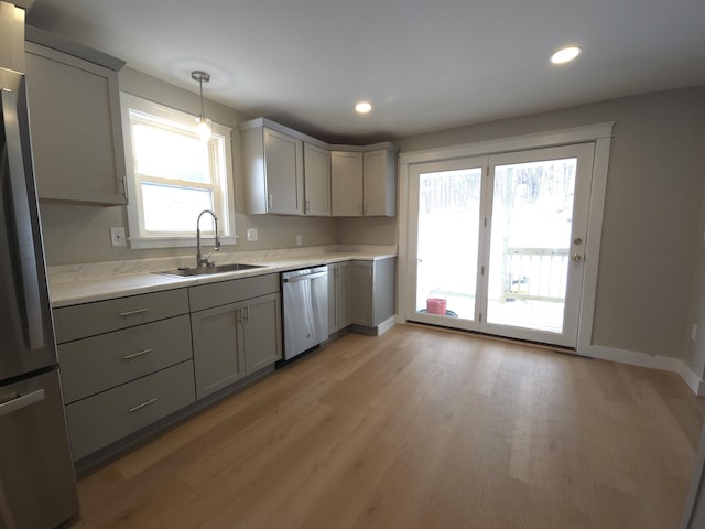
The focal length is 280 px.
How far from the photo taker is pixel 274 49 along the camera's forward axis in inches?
71.1

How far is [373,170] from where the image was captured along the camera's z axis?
344cm

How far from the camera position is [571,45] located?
1770mm

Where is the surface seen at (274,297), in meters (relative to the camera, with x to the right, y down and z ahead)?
(-0.65, 0.27, 2.37)

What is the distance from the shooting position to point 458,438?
1696mm

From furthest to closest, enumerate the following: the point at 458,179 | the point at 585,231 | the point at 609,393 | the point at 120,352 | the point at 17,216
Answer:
the point at 458,179 → the point at 585,231 → the point at 609,393 → the point at 120,352 → the point at 17,216

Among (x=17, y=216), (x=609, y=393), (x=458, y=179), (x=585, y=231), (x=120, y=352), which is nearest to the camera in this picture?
(x=17, y=216)

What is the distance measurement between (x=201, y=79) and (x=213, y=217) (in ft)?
3.46

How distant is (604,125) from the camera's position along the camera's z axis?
2.53 meters

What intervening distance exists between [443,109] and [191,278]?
264cm

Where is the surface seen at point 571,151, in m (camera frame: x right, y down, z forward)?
(2.09, -1.08, 2.71)

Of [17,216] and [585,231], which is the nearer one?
[17,216]

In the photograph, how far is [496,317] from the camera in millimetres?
3273

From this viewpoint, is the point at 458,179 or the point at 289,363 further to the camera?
the point at 458,179

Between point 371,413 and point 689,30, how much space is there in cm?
298

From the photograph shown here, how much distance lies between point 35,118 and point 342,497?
2.37 meters

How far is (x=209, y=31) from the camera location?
5.38 ft

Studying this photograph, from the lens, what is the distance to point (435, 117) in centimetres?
292

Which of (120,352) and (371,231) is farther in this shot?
(371,231)

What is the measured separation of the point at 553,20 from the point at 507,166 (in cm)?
161

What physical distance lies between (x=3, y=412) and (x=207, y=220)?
73.6 inches

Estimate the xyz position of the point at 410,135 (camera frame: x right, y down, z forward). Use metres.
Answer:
(0.71, -1.58, 3.46)

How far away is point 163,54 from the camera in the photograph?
1.85 meters
